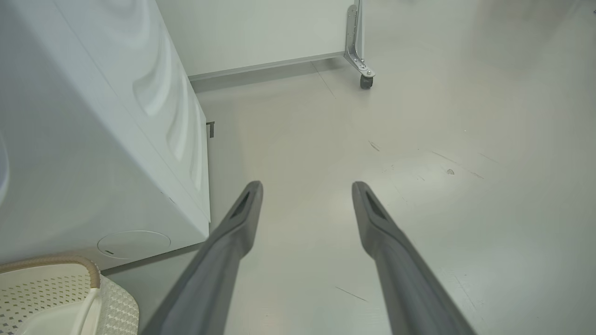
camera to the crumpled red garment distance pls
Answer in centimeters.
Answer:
not in this picture
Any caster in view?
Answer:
yep
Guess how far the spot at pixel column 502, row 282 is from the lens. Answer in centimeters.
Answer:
38.3
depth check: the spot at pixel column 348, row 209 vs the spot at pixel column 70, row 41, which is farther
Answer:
spot at pixel column 348, row 209
